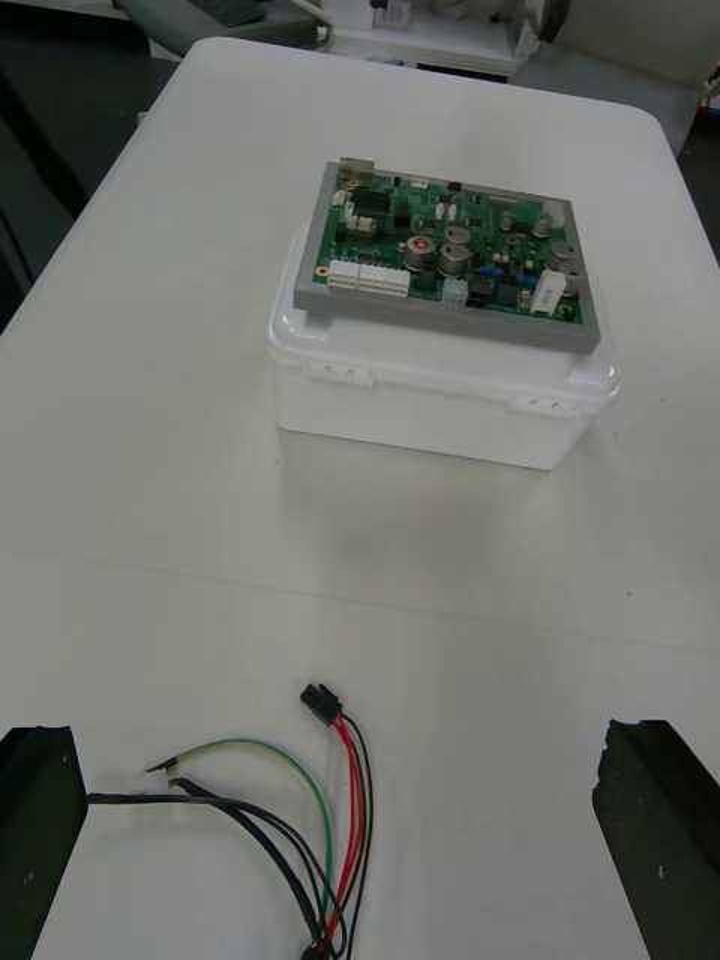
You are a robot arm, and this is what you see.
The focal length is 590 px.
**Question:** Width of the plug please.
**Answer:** 0.017m

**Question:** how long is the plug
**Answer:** 0.025m

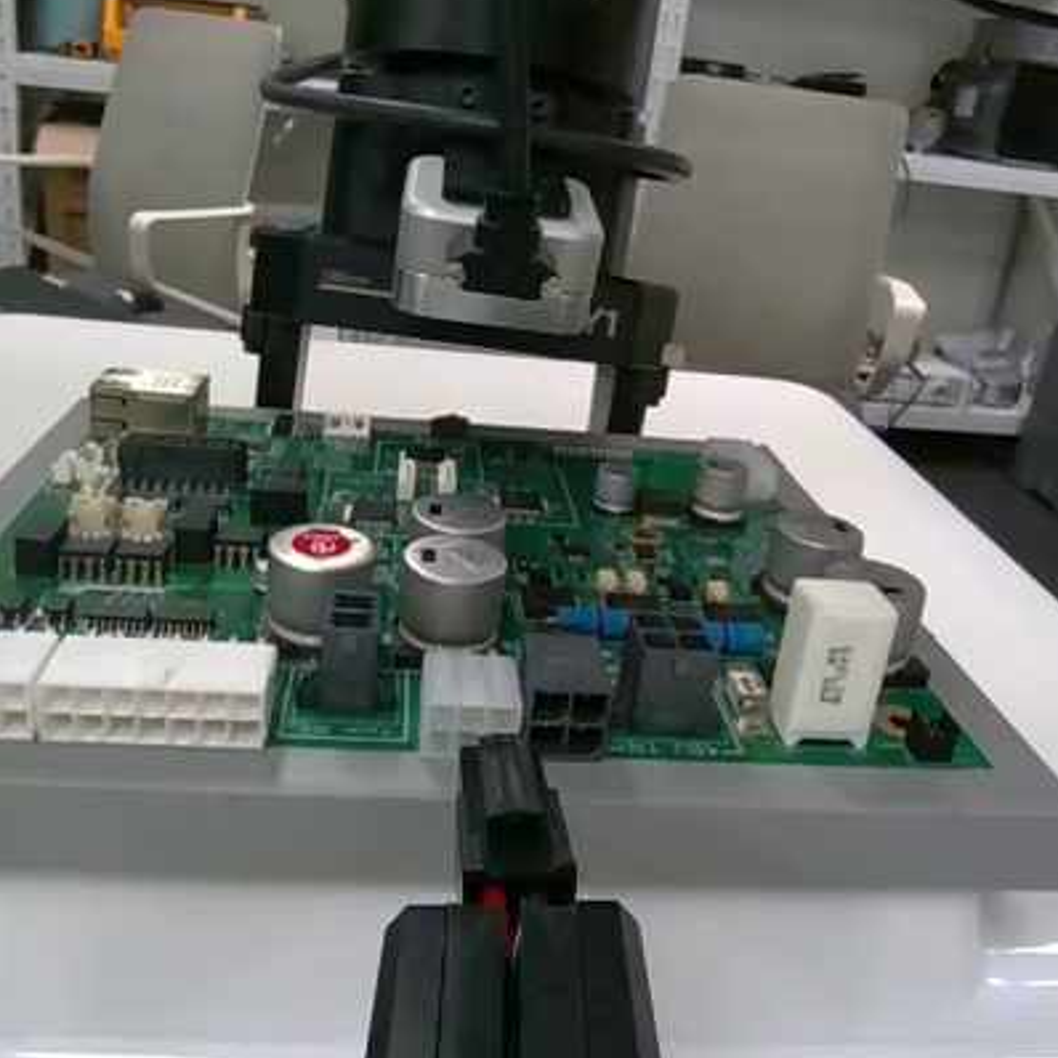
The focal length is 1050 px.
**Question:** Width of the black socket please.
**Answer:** 0.013m

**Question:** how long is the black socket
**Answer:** 0.020m

